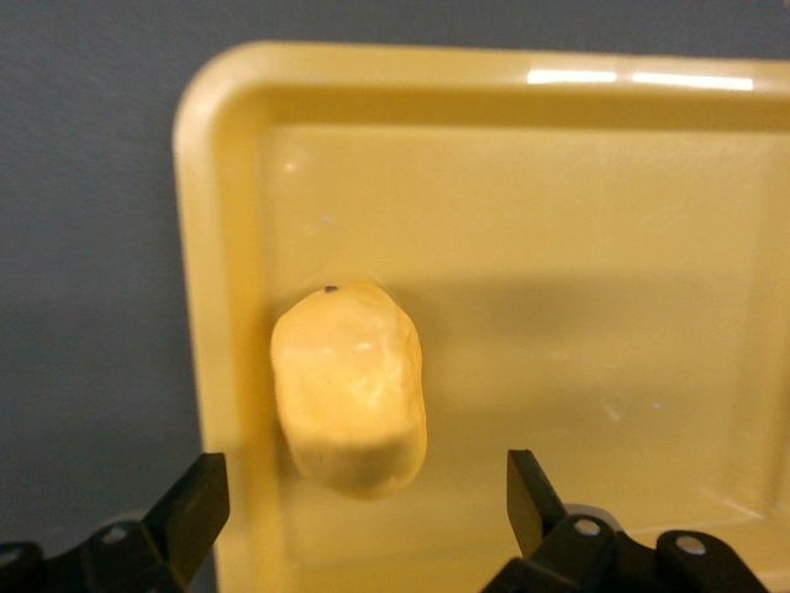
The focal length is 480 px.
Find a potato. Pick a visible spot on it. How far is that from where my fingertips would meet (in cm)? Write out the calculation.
Where the fingertips would meet: at (368, 482), depth ≈ 16.4 cm
Potato: at (352, 386), depth ≈ 17.3 cm
Forward = object depth - fingertip depth = 17.3 - 16.4 = 0.9 cm
Right of the fingertips ≈ -0.6 cm
Down from the fingertips ≈ -3.2 cm
Total distance = √(forward² + right² + down²) = √(0.9² + (-0.6)² + (-3.2)²) = 3.4 cm
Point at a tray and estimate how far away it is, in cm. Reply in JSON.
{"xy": [519, 87], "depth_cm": 19.1}
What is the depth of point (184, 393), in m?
0.214
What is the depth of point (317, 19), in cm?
19.5
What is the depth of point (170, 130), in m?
0.194
